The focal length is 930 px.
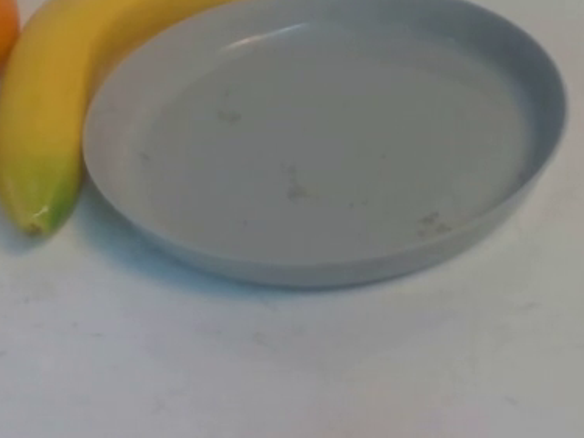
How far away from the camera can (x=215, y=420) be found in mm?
275

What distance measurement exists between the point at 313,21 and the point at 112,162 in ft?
0.410

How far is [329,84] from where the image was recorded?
1.297 ft

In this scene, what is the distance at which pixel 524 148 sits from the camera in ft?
1.147

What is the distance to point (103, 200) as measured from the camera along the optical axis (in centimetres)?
35.3

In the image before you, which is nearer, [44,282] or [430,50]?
[44,282]

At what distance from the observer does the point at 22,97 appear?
1.182 feet

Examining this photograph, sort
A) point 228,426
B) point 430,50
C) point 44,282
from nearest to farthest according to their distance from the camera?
1. point 228,426
2. point 44,282
3. point 430,50

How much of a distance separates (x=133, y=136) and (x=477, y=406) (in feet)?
0.587

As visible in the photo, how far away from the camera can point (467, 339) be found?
0.289 meters

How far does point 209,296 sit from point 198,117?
0.326 ft

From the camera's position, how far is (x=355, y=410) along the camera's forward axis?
0.273 m

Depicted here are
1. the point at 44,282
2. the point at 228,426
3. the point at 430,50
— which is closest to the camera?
the point at 228,426

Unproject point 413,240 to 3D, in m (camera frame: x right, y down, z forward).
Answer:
(0.042, 0.008, 0.320)

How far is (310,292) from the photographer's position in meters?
0.309

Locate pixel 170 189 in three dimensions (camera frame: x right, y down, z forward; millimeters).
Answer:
(-45, -11, 351)

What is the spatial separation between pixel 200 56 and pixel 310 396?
0.615 ft

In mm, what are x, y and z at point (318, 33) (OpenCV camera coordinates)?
(12, -85, 424)

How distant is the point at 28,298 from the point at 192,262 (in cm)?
5.5

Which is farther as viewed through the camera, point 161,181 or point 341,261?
point 161,181

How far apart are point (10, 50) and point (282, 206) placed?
154 millimetres

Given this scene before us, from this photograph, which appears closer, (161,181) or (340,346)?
(340,346)

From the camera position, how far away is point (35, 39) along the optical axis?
1.261ft
